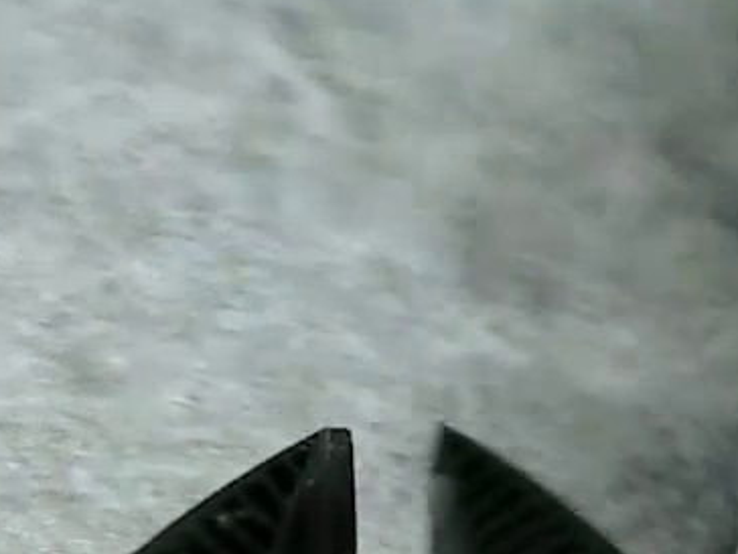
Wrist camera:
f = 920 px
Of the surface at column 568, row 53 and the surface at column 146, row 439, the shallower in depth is the surface at column 568, row 53.
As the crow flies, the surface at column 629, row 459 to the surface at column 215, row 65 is 9 cm.
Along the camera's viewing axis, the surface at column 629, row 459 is 16 cm out.
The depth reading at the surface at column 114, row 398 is 16 cm.
